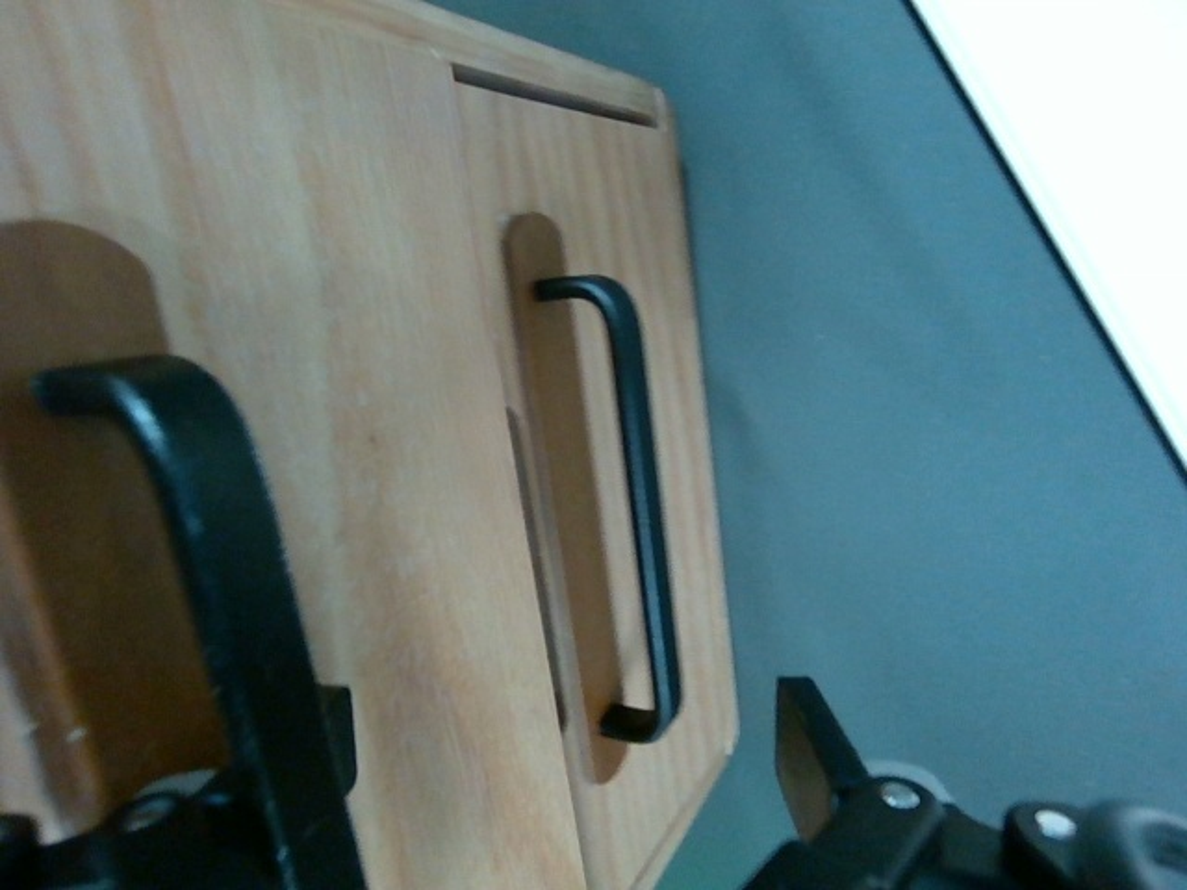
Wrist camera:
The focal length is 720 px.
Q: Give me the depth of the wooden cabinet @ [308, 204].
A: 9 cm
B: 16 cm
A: B
